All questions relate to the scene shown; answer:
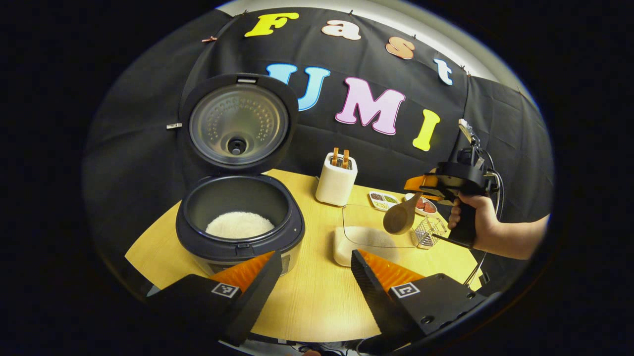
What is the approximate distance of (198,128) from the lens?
0.734ft

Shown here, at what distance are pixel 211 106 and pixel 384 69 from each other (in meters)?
0.861

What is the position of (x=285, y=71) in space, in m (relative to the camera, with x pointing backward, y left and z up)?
(-0.584, 0.156, 0.611)

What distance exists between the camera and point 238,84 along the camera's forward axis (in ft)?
0.624

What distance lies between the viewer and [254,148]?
32.1 centimetres

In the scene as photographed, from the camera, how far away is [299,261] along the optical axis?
1.092ft

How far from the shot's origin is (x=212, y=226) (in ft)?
0.929

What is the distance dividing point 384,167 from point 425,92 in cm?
62.9

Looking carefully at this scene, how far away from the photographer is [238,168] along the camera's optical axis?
1.059ft

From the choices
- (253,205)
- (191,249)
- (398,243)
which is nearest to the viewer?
(191,249)

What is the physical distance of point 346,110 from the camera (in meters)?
0.700

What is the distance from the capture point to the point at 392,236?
45.2cm

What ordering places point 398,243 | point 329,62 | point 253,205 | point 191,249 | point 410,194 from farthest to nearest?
point 410,194 → point 329,62 → point 398,243 → point 253,205 → point 191,249

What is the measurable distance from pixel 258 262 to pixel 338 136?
29.31 inches

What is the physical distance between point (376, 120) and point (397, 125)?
13.6 cm

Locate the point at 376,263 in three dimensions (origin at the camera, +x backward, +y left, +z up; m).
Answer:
(-0.105, -0.048, -0.075)

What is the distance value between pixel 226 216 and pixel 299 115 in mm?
600

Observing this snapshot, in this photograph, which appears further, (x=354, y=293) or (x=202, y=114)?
(x=354, y=293)

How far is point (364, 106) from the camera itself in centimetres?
69.1

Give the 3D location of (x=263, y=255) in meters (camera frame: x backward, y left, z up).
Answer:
(-0.126, 0.050, -0.078)

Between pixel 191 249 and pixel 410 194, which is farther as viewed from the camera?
pixel 410 194

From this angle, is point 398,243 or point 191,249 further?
point 398,243

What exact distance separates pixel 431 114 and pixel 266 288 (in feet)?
3.604
